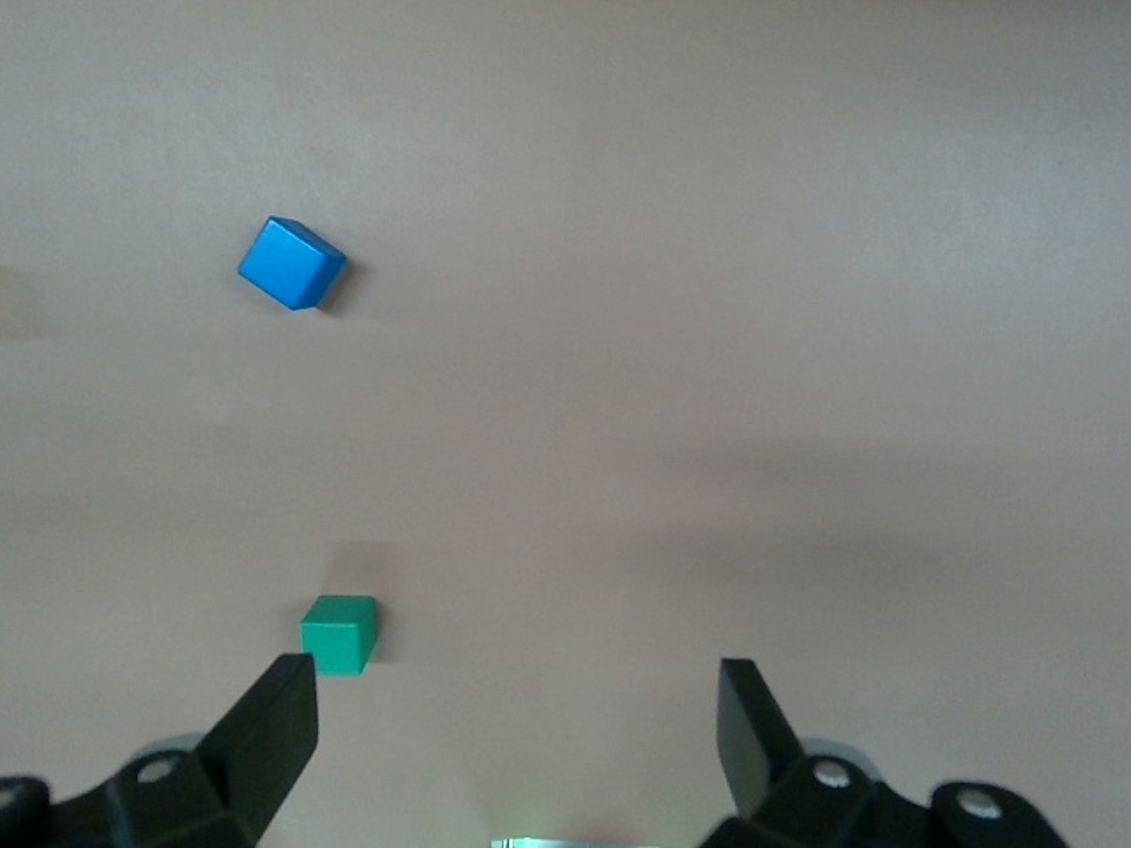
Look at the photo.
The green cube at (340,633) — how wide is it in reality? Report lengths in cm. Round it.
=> about 7 centimetres
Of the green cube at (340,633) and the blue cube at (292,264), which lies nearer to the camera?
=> the blue cube
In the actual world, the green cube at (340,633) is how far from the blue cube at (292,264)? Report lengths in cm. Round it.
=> about 30 centimetres
